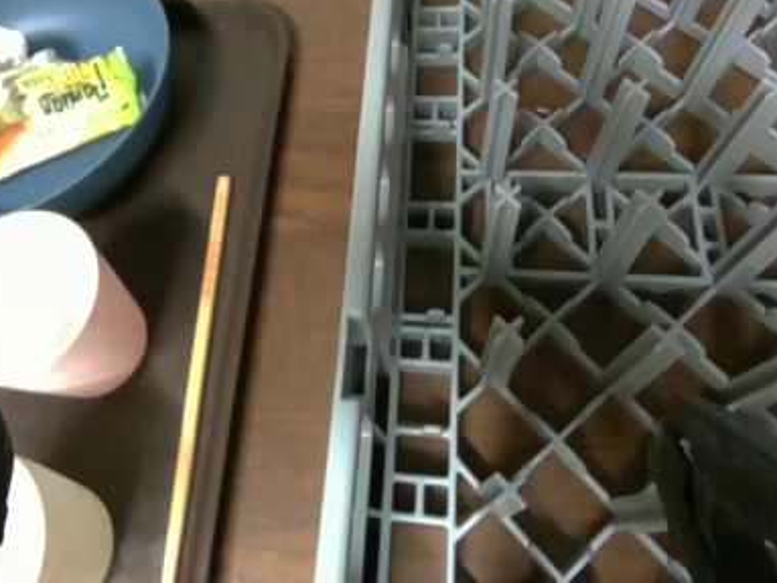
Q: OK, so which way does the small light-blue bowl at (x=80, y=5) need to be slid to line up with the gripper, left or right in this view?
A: right
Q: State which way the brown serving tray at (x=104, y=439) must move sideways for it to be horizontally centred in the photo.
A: right
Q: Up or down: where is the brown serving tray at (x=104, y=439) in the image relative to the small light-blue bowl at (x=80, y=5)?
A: down
